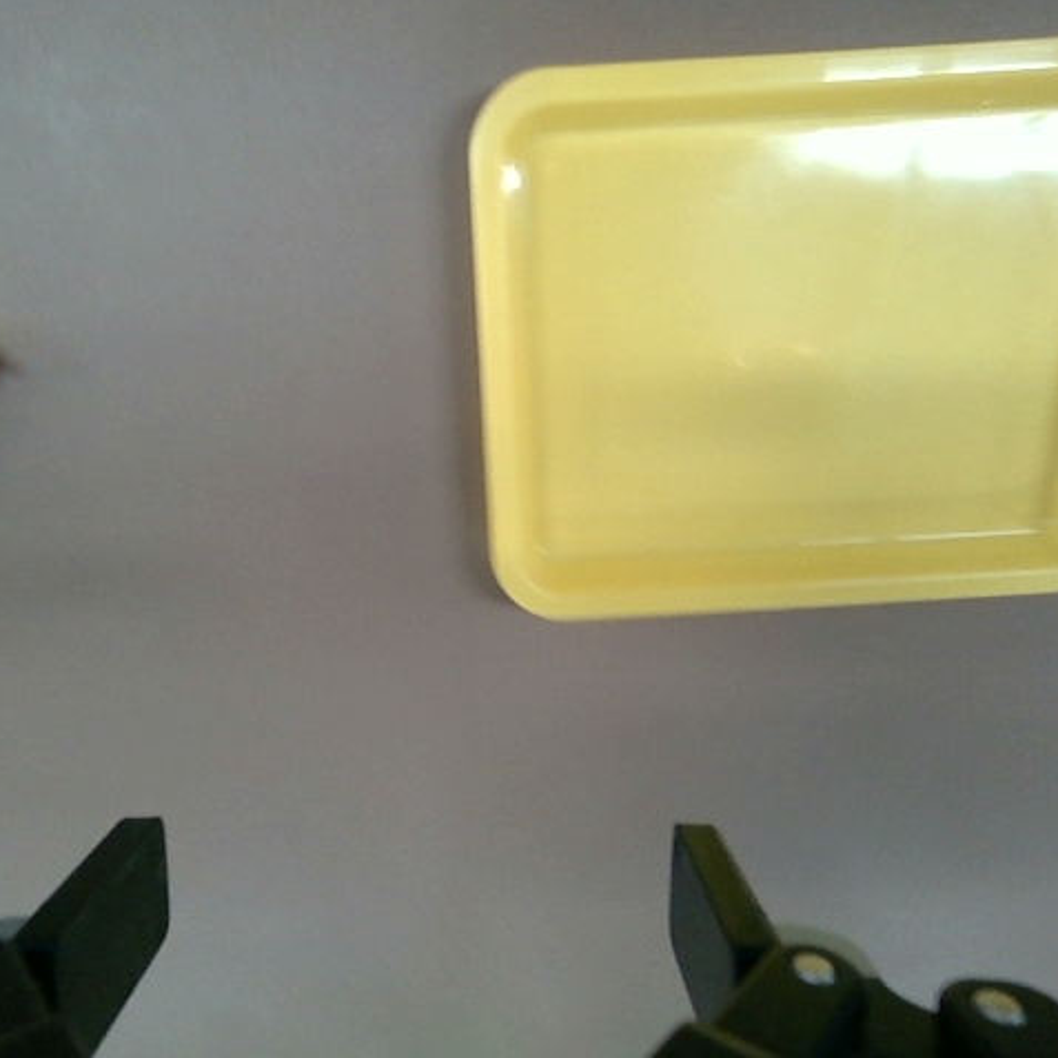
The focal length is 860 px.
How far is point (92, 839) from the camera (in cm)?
53.7
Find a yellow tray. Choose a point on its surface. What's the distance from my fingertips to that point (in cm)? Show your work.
Where the fingertips would meet: pixel (428, 841), depth ≈ 16.4 cm
Yellow tray: pixel (826, 313), depth ≈ 43.4 cm
Forward = object depth − fingertip depth = 43.4 − 16.4 = 27.0 cm
Right of the fingertips ≈ 18.4 cm
Down from the fingertips ≈ -16.9 cm
Distance = √(forward² + right² + down²) = √(27.0² + 18.4² + (-16.9)²) = 36.8 cm
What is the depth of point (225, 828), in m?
0.534
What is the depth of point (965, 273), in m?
0.427
